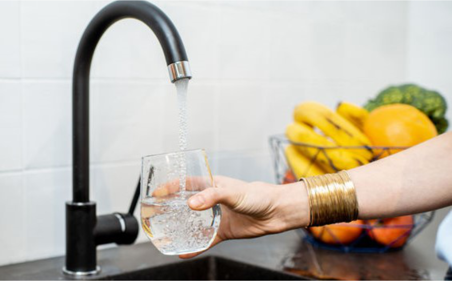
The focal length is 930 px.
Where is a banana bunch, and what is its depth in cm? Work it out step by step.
Pixel: (325, 139)
Endpoints: (289, 139), (368, 139)
Apparent size = 368 - 289 = 79 px
True size ≈ 13.0 cm
Distance from the camera = focal length * true size / apparent size = 930 * 13.0 / 79 = 153.0 cm
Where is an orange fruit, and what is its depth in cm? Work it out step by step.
Pixel: (398, 127)
Endpoints: (362, 128), (434, 125)
Apparent size = sqrt((434 - 362)^2 + (128 - 125)^2) = 72 px
True size ≈ 11.6 cm
Distance from the camera = focal length * true size / apparent size = 930 * 11.6 / 72 = 149.8 cm
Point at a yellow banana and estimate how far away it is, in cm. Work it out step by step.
Pixel: (324, 154)
Endpoints: (286, 129), (363, 164)
Apparent size = sqrt((363 - 286)^2 + (164 - 129)^2) = 85 px
True size ≈ 13.8 cm
Distance from the camera = focal length * true size / apparent size = 930 * 13.8 / 85 = 151.0 cm
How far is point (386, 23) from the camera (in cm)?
200.9
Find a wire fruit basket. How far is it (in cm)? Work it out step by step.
Pixel: (356, 228)
Endpoints: (269, 141), (402, 247)
Apparent size = sqrt((402 - 269)^2 + (247 - 141)^2) = 170 px
True size ≈ 27.9 cm
Distance from the camera = focal length * true size / apparent size = 930 * 27.9 / 170 = 152.6 cm
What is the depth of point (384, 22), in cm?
200.3
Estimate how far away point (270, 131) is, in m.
1.75
